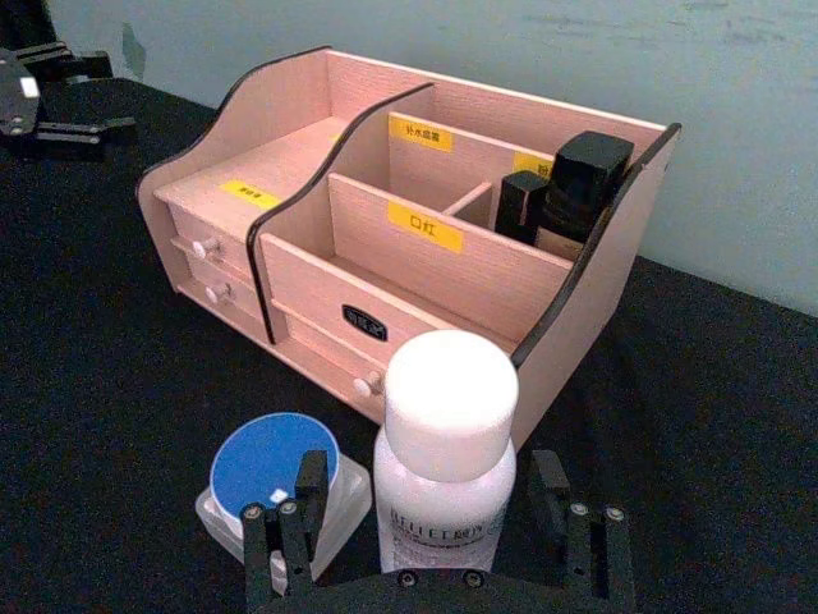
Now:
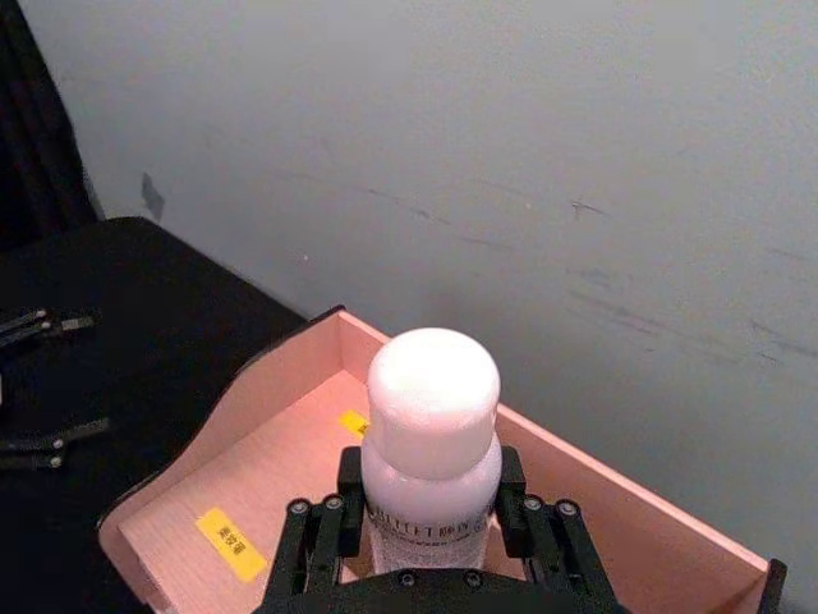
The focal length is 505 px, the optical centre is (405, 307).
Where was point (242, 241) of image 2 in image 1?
[227, 71]
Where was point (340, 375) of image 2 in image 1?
[330, 119]
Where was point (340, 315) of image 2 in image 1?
[328, 52]
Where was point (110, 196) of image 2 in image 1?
hidden
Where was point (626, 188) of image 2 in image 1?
out of view
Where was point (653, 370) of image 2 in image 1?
[594, 73]
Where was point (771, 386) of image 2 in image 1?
[683, 53]
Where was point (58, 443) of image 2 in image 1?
[93, 129]
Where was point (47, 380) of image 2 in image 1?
[57, 179]
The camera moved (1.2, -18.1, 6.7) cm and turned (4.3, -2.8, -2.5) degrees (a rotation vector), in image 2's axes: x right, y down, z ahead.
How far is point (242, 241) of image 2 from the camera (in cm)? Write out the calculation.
Same point in image 1: (227, 71)
Lens distortion: small
Corrected for the turn = (227, 71) rotated by (-4.3, 2.8, 2.5) degrees = (268, 112)
Disparity in y = 112 - 241 = -129 px
Pixels from centre = 112 - 307 = -195 px
Depth = (focal length * move down - pixels from centre * move ahead) / disparity = (505 * (-18.1) - (-195) * 6.7) / (-129) = (-9140.5 - (-1306.5)) / (-129) = -7834 / (-129) = 60.7 cm
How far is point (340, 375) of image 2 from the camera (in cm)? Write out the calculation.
Same point in image 1: (330, 119)
Lens distortion: small
Corrected for the turn = (330, 119) rotated by (-4.3, 2.8, 2.5) degrees = (364, 160)
Disparity in y = 160 - 375 = -215 px
Pixels from centre = 160 - 307 = -147 px
Depth = (focal length * move down - pixels from centre * move ahead) / disparity = (505 * (-18.1) - (-147) * 6.7) / (-215) = (-9140.5 - (-984.9)) / (-215) = -8155.6 / (-215) = 37.9 cm
